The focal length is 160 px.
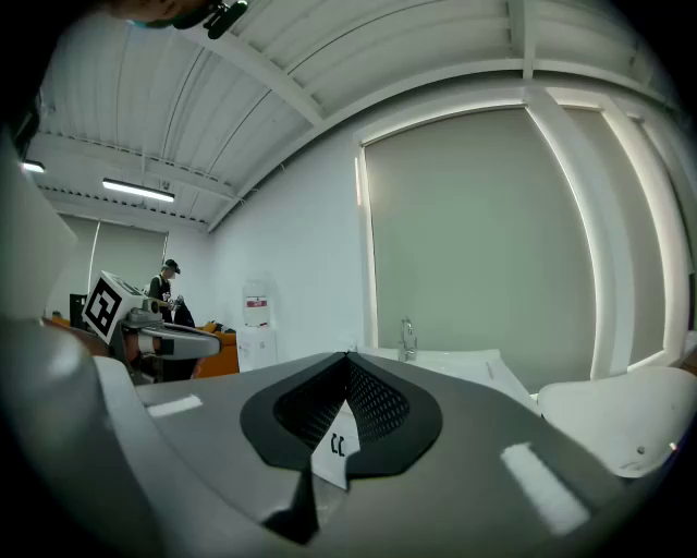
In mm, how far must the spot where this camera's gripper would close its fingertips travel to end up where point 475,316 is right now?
1013

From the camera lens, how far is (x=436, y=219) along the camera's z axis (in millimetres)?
958

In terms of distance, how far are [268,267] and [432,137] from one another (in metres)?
1.92

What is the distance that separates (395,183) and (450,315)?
1.00m

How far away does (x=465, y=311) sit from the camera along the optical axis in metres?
0.82

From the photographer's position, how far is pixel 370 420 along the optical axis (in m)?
0.07

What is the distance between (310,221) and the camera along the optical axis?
4.422ft

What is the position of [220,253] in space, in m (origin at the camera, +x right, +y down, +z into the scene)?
(-2.499, -0.404, 2.681)

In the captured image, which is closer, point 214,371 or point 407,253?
point 407,253

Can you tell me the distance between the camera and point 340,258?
114.7cm

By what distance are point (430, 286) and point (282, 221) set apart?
1.48m

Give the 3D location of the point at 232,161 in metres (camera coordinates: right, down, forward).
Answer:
(-1.541, -1.475, 1.629)

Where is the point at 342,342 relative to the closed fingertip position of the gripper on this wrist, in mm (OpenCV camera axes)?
(-45, 413, 964)

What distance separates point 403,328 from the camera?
2.734 feet

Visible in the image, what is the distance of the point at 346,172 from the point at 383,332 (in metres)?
1.25

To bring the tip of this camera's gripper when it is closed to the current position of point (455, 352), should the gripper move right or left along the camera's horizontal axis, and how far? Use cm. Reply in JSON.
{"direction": "right", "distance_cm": 56.3}

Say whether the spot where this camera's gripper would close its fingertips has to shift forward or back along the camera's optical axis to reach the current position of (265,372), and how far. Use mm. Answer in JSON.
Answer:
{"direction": "back", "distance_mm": 33}

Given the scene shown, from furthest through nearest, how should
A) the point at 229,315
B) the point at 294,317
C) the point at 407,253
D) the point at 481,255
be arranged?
1. the point at 229,315
2. the point at 294,317
3. the point at 407,253
4. the point at 481,255

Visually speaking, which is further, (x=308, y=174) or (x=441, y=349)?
(x=308, y=174)

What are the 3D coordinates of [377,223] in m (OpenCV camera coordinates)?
(0.203, -0.376, 1.188)

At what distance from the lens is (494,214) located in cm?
76.2

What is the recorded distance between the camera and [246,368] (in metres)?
1.27

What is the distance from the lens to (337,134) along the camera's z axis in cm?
131.4

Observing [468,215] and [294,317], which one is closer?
[468,215]

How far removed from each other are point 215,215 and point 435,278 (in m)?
4.07

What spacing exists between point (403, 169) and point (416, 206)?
1.141 ft

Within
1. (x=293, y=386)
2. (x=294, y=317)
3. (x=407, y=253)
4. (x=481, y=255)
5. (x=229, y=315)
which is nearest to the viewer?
(x=293, y=386)
